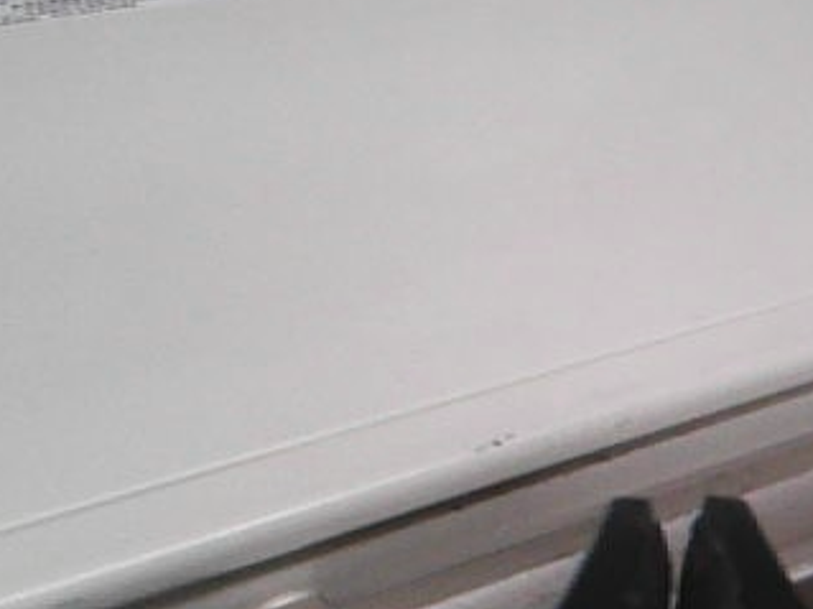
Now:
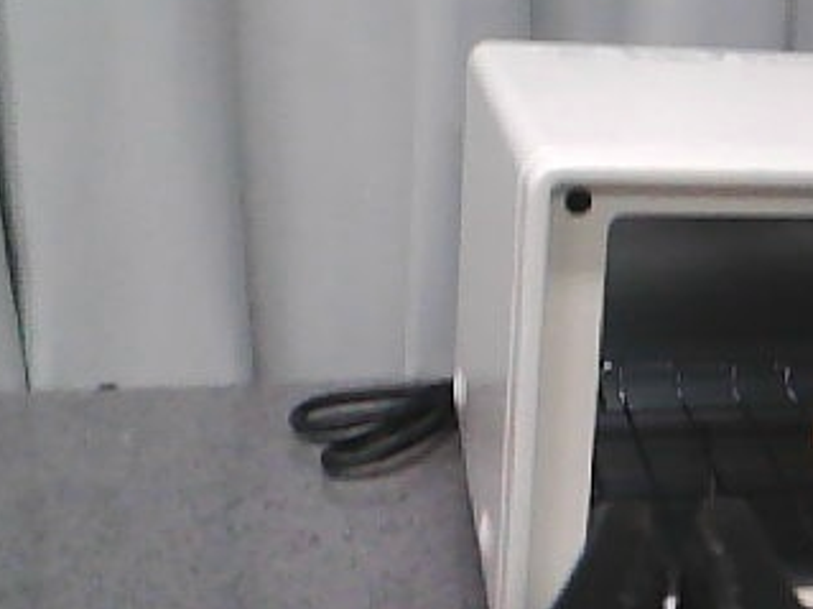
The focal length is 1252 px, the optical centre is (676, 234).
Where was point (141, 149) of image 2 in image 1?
out of view
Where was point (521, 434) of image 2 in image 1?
out of view
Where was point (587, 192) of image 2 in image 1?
out of view
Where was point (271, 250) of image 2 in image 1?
out of view
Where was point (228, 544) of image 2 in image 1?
out of view
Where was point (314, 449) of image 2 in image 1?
out of view
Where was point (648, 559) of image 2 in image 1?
on the gripper
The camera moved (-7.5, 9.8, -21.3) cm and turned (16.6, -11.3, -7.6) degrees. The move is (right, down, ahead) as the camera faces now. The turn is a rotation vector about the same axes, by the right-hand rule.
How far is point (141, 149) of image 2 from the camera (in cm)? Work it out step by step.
Same point in image 1: out of view, so can't triangulate
Estimated depth ≈ 61.3 cm
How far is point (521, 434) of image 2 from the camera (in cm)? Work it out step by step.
Same point in image 1: out of view, so can't triangulate
Estimated depth ≈ 37.0 cm
